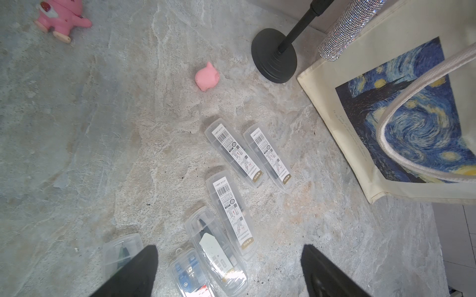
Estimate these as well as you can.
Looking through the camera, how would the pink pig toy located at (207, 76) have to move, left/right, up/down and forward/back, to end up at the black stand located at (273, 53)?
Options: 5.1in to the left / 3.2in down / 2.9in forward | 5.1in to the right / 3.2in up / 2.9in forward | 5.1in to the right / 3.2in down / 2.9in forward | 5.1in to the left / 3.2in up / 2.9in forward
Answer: 5.1in to the right / 3.2in up / 2.9in forward
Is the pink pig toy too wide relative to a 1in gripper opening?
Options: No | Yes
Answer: Yes
